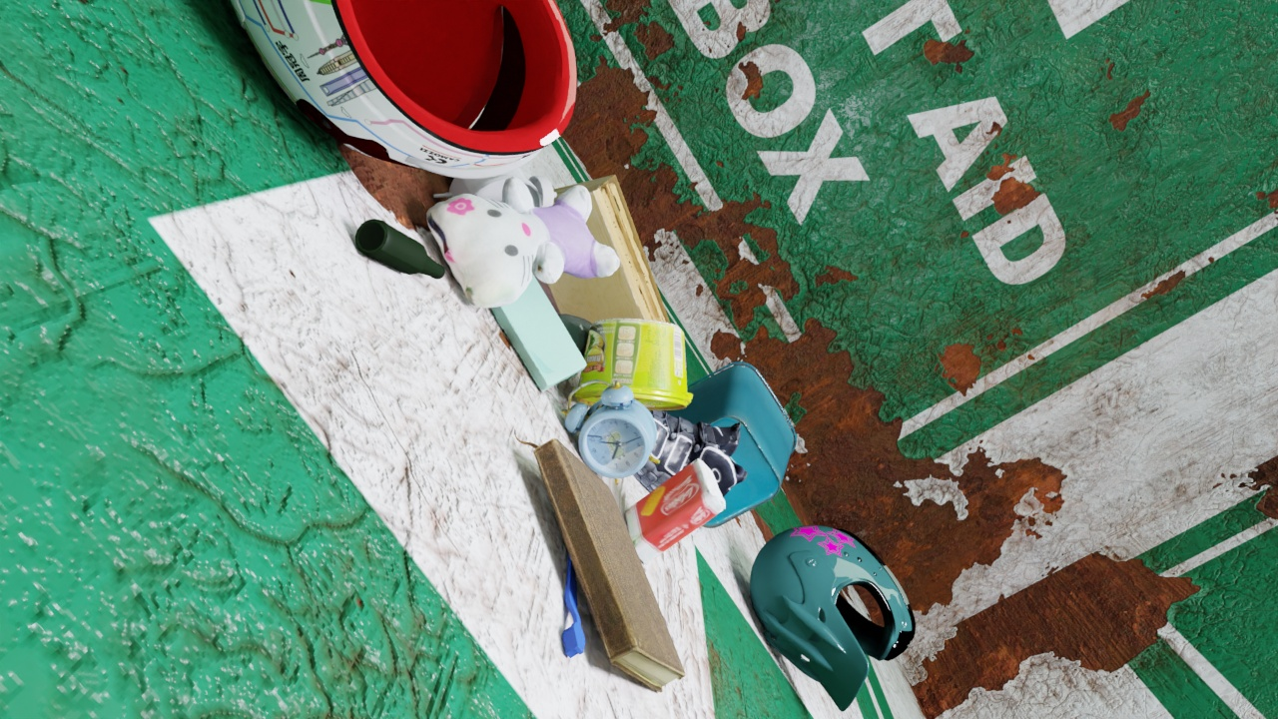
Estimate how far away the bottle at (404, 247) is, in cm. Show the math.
Opposite edges: (357, 229), (443, 277)
Real size ≈ 8.8 cm
Apparent size = √((443 − 357)² + (277 − 229)²) = 98 px
Focal length ≈ 920 px
Distance = focal length × real size ÷ apparent size = 920 × 8.8 ÷ 98 = 82.6 cm
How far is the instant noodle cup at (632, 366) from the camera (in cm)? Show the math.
Opposite edges: (570, 394), (692, 394)
Real size ≈ 15.0 cm
Apparent size = 692 − 570 = 122 px
Distance = focal length × real size ÷ apparent size = 920 × 15.0 ÷ 122 = 113.1 cm
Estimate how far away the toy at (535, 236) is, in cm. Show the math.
Opposite edges: (435, 242), (592, 197)
Real size ≈ 17.9 cm
Apparent size = √((592 − 435)² + (242 − 197)²) = 163 px
Distance = focal length × real size ÷ apparent size = 920 × 17.9 ÷ 163 = 101.0 cm
